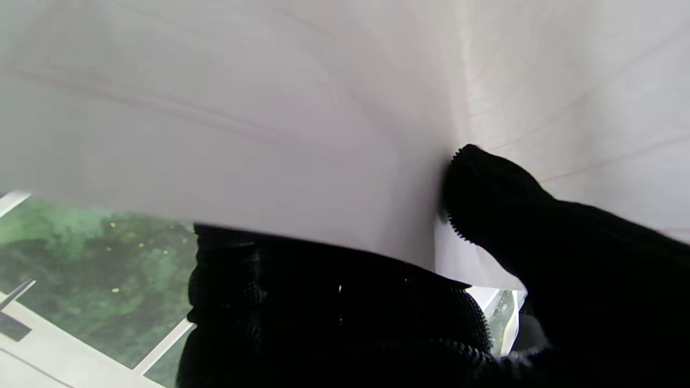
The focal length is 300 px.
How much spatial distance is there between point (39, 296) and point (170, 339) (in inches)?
5.53

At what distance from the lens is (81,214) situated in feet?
1.013

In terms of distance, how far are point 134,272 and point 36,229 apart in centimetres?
9.8

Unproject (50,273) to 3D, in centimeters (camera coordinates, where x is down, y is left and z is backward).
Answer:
(8.5, 31.2, -30.0)

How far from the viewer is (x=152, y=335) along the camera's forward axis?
1.165 ft

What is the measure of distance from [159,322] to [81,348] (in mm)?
75

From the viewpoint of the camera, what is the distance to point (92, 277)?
319 millimetres

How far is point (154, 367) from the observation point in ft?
1.183

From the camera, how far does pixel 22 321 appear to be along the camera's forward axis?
0.954 feet

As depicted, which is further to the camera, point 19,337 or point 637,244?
point 19,337

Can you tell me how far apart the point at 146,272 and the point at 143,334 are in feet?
0.248

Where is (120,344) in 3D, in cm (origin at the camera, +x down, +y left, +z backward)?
(17.8, 26.9, -33.8)

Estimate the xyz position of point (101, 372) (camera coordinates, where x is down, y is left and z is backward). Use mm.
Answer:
(206, 286, -331)

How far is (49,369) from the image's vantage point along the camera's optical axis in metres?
0.305

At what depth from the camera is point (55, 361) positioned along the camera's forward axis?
0.308 metres

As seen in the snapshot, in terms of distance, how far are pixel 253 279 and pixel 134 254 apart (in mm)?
341

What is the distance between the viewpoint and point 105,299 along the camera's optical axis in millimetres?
326

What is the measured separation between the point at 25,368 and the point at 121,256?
13.7cm

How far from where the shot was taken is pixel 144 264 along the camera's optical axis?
343mm
